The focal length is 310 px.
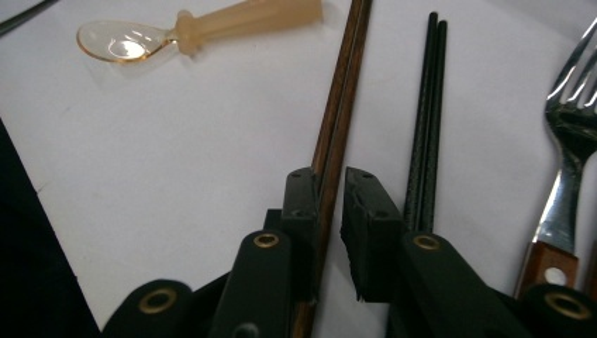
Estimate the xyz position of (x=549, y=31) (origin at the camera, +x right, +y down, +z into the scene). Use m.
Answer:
(0.119, -0.065, 0.144)

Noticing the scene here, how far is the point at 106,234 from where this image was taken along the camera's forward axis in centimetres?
13.4

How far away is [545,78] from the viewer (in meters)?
0.135

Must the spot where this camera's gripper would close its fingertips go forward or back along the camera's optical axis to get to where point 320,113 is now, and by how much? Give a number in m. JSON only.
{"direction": "forward", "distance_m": 0.031}

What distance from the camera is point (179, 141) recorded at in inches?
5.82

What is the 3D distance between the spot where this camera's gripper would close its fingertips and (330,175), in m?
0.005

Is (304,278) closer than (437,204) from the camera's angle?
Yes

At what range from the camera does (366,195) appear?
0.081 m

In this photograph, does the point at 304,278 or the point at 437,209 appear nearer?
the point at 304,278

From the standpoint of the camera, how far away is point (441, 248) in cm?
6.6

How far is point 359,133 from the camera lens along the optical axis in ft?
0.450

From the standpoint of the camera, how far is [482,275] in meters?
0.109

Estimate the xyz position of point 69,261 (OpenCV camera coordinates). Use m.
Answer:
(-0.098, 0.040, 0.131)

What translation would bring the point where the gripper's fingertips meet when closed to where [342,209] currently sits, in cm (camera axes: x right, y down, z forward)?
(0.5, 0.6, -1.4)

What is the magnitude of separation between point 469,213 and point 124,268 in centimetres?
14.1

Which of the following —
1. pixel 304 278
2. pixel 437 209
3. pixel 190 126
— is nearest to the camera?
pixel 304 278

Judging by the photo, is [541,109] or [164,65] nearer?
[541,109]

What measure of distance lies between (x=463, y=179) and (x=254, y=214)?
0.286 ft

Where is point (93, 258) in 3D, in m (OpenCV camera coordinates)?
(-0.088, 0.038, 0.130)

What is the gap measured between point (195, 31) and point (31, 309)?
0.480ft

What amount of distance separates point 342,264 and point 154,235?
3.17 inches

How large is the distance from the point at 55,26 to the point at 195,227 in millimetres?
171

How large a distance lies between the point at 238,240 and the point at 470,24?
5.99 inches

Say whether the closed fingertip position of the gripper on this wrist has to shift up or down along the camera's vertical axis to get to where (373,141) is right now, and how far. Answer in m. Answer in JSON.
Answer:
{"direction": "up", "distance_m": 0.019}

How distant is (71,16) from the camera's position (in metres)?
0.195

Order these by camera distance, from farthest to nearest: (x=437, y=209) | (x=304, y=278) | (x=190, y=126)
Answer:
(x=190, y=126) → (x=437, y=209) → (x=304, y=278)

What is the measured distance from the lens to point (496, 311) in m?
0.048
